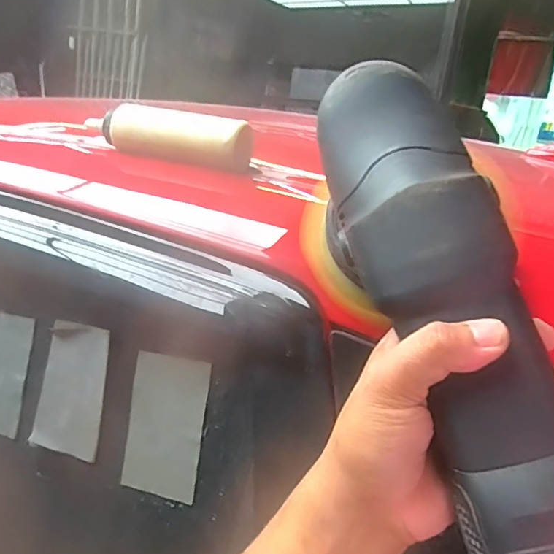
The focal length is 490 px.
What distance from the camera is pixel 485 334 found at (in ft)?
0.725

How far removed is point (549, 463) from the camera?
21.2 centimetres

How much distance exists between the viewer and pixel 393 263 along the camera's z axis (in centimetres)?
24.3

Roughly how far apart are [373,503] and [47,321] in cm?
34.6

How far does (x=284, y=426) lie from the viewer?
1.240 ft

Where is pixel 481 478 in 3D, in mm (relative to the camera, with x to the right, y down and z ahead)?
(91, 90, 221)

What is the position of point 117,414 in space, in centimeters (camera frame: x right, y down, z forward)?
(-14.1, 12.2, 42.5)

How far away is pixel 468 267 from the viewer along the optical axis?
0.771 ft

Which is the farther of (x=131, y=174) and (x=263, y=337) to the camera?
(x=131, y=174)

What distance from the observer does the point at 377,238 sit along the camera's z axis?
248mm

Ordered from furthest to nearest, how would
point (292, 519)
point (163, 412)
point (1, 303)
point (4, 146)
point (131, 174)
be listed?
1. point (4, 146)
2. point (131, 174)
3. point (1, 303)
4. point (163, 412)
5. point (292, 519)

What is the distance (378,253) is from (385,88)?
0.340 feet

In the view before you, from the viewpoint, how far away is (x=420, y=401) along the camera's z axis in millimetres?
234

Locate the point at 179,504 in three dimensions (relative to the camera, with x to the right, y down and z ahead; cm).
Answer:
(-8.2, 19.1, 40.1)

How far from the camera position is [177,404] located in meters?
0.410

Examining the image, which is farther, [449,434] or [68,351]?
[68,351]

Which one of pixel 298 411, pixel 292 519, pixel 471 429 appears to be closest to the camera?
pixel 471 429

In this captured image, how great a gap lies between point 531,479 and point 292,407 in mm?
193

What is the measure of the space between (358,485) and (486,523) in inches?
2.26

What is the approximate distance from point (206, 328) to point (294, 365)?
80mm

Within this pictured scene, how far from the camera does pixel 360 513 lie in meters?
0.246

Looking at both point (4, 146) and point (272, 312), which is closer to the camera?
point (272, 312)

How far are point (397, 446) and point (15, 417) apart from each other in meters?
0.391
